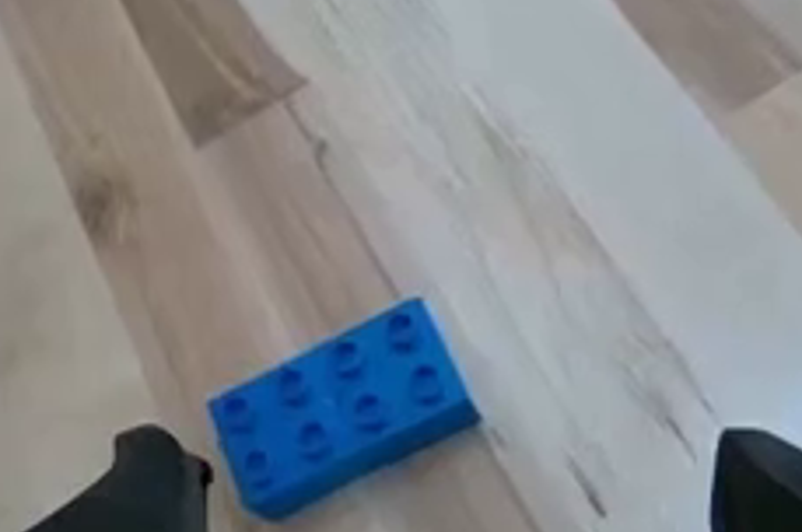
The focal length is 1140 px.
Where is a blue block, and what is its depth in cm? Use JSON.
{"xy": [358, 404], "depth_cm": 29.2}
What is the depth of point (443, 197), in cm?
33.0
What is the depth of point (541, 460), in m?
0.293
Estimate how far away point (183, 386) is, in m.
0.332
